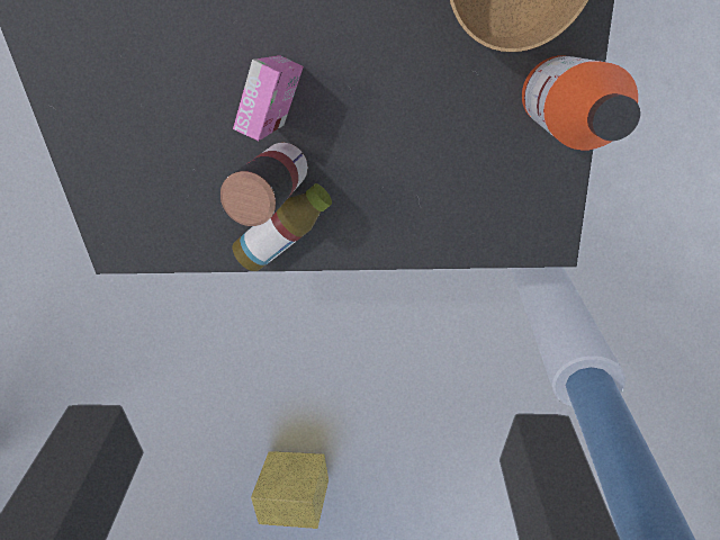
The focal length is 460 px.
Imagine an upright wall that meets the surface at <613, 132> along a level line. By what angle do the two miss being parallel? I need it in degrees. 90°
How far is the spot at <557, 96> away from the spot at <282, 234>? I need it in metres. 0.313 m
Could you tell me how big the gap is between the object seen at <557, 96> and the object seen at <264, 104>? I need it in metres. 0.230 m
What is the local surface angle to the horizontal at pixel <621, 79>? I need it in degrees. 60°
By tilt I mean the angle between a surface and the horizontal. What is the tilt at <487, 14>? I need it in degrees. 0°
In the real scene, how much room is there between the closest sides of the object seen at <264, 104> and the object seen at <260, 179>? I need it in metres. 0.018 m
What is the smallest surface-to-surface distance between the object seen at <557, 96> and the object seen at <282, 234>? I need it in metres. 0.229 m
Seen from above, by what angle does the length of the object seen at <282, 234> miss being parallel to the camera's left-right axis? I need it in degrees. 40°
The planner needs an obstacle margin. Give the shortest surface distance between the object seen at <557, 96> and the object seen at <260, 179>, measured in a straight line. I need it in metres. 0.241 m
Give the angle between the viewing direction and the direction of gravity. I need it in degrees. 28°
